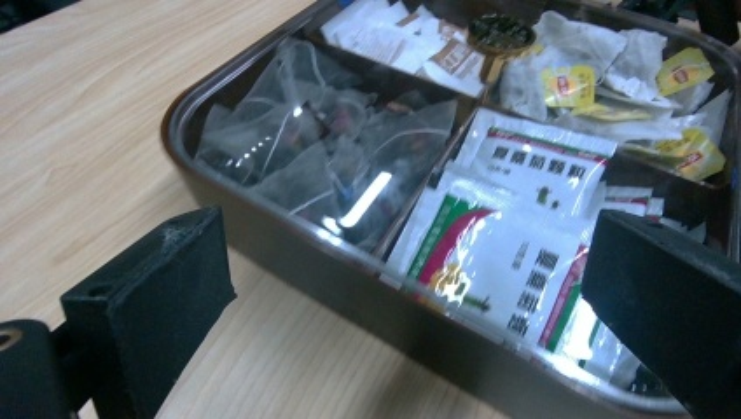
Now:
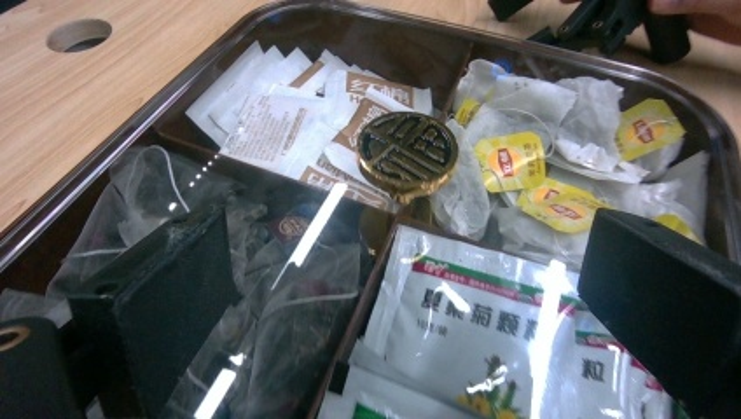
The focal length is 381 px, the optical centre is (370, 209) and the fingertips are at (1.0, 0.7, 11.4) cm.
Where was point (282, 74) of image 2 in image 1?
[387, 18]
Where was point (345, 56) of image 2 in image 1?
[436, 12]
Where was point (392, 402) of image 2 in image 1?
[472, 193]
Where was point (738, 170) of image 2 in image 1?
out of view
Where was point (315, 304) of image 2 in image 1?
[420, 135]
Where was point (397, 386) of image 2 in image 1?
[477, 183]
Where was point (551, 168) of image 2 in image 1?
[599, 97]
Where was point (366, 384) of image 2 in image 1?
[454, 182]
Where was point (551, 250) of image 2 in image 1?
[594, 131]
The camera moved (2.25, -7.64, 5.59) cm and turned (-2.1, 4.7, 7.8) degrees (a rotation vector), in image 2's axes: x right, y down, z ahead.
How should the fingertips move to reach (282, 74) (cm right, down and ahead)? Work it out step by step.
Same point in image 1: (387, 18)
Lens distortion: small
Corrected for the turn = (387, 18) rotated by (2.1, -4.7, -7.8) degrees = (328, 1)
Disparity in y = 1 - 74 = -73 px
Pixels from centre = 1 - 209 = -208 px
Depth = (focal length * move down - pixels from centre * move ahead) / disparity = (381 * (-7.64) - (-208) * 5.59) / (-73) = (-2910.84 - (-1162.72)) / (-73) = -1748.12 / (-73) = 23.9 cm
Right of the camera = (x - centre x) * depth / focal length = (282 - 370) * 23.9 / 381 = -5.5 cm
Down from the camera = (y - centre y) * depth / focal length = (74 - 209) * 23.9 / 381 = -8.5 cm
Offset = (right, down, depth) - fingertips = (-5.5, -8.5, 23.9) - (1.0, 0.7, 11.4) = (-6.5, -9.2, 12.5) cm
Between the fingers? no
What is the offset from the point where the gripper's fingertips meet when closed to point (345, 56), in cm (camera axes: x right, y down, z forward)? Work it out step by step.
Same point in image 1: (436, 12)
Lens distortion: small
Corrected for the turn = (436, 12) rotated by (2.1, -4.7, -7.8) degrees = (377, -10)
Disparity in y = -10 - 56 = -66 px
Pixels from centre = -10 - 209 = -219 px
Depth = (focal length * move down - pixels from centre * move ahead) / disparity = (381 * (-7.64) - (-219) * 5.59) / (-66) = (-2910.84 - (-1224.21)) / (-66) = -1686.63 / (-66) = 25.6 cm
Right of the camera = (x - centre x) * depth / focal length = (345 - 370) * 25.6 / 381 = -1.7 cm
Down from the camera = (y - centre y) * depth / focal length = (56 - 209) * 25.6 / 381 = -10.3 cm
Offset = (right, down, depth) - fingertips = (-1.7, -10.3, 25.6) - (1.0, 0.7, 11.4) = (-2.7, -11.0, 14.2) cm
Between the fingers? no
